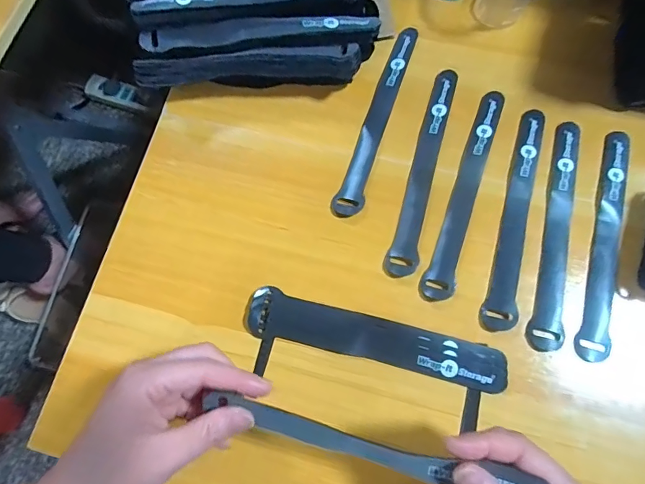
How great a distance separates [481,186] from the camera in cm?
37.2

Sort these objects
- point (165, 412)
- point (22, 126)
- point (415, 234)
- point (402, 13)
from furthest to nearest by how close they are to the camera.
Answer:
point (22, 126), point (402, 13), point (415, 234), point (165, 412)

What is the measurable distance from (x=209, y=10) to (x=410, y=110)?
0.200 meters

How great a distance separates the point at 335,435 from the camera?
31.8cm

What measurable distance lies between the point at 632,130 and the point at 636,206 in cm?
8.2

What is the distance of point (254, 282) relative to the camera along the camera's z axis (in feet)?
1.156

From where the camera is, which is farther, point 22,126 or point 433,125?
point 22,126

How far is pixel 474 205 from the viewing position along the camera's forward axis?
0.364m

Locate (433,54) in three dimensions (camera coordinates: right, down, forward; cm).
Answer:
(11.1, -18.6, 42.0)

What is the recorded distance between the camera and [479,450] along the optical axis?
0.759 ft

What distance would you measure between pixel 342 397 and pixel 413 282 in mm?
108

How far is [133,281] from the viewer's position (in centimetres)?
34.9

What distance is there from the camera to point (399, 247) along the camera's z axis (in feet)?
1.168

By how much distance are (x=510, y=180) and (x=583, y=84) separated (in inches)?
5.89

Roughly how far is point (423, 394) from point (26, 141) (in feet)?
2.180

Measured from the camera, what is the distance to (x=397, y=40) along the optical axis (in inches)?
16.84

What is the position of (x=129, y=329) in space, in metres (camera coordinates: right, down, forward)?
(-0.157, 0.071, 0.343)

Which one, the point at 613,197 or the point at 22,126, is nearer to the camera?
the point at 613,197

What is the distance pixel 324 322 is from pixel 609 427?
0.225m

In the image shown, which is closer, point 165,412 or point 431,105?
point 165,412

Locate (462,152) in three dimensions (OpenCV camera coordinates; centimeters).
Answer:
(12.7, -8.1, 38.4)

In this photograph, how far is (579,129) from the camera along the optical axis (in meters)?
0.388

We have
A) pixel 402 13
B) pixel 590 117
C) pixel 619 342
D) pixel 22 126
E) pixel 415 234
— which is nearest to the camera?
pixel 415 234
